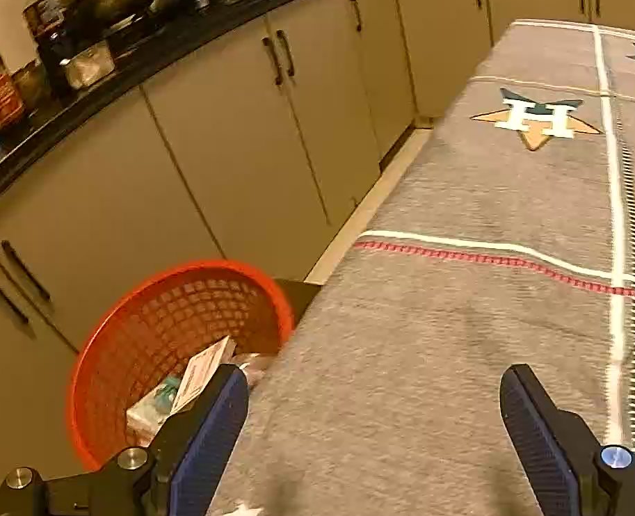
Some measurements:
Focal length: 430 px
From this vantage point, how far off is the spot at (567,491)? [meters] Reply in plain English.
Answer:
The camera is 0.058 m from the spot at (567,491).
What is the depth value of the spot at (14,199)? [meters] Reply in plain English.
Answer:
It's 0.544 m away.
Estimate the distance from the camera to the spot at (40,236). [meters] Reply in plain English.
Answer:
About 0.595 m.
In this picture, how far from the camera is the spot at (579,103)? [meters] Reply in plain English.
Answer:
Its depth is about 0.298 m.
What's the depth of the spot at (597,309) in this frame? [meters] Reply in plain English.
Answer:
It's 0.162 m away.
How far does the spot at (421,64) lie from the point of view of this shot? [meters] Reply in plain English.
Answer:
Close to 1.561 m.
Distance of the spot at (167,109) from the lens? [meters] Reply in plain English.
Answer:
Its depth is about 0.763 m.
Between the spot at (579,103) and the spot at (567,491), what's the distance? [meters] Reply in plain English.
Answer:
Around 0.347 m.
